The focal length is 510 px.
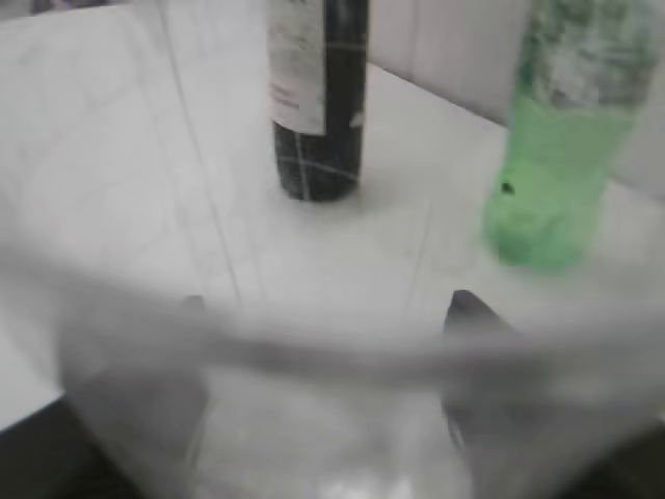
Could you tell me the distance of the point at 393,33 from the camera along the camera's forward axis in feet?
1.703

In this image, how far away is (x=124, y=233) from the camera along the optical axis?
0.307 metres

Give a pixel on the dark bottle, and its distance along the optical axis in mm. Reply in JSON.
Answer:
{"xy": [317, 104], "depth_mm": 288}

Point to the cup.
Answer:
(313,395)

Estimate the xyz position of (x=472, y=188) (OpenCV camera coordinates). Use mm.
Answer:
(94, -29, 349)

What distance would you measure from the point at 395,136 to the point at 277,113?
5.36 inches

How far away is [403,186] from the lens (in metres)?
0.349

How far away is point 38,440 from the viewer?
0.066 m

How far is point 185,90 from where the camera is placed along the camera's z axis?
1.575ft

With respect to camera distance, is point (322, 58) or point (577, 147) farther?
point (322, 58)

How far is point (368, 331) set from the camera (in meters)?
0.239

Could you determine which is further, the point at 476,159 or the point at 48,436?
the point at 476,159

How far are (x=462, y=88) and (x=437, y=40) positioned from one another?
0.168 feet

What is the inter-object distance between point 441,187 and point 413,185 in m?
0.019

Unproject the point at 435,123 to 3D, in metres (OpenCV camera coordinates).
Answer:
(0.085, -0.091, 0.431)

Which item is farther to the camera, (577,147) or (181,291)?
(181,291)

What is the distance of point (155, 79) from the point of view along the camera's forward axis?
1.645ft

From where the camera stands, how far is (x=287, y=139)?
30.8 centimetres

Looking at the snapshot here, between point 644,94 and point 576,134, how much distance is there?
3.0 centimetres
